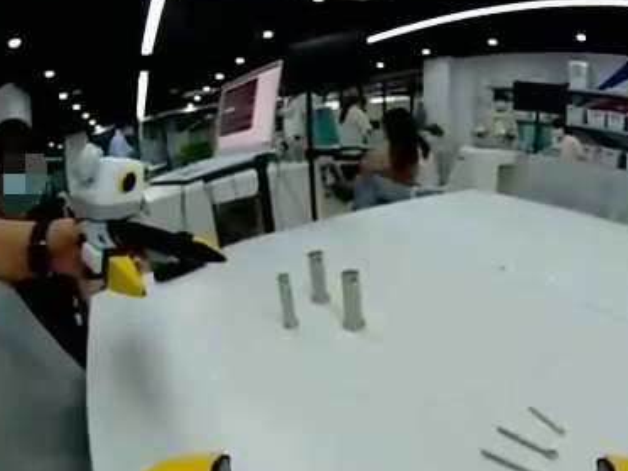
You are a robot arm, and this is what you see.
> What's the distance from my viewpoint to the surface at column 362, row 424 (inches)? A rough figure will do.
About 10 inches.
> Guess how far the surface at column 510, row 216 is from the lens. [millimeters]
About 814 millimeters.
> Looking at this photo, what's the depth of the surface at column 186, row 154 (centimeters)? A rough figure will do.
About 363 centimeters.
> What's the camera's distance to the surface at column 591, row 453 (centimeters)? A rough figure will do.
About 16 centimeters.
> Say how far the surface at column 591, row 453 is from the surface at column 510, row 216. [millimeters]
About 750 millimeters.
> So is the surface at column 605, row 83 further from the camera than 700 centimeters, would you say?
No.
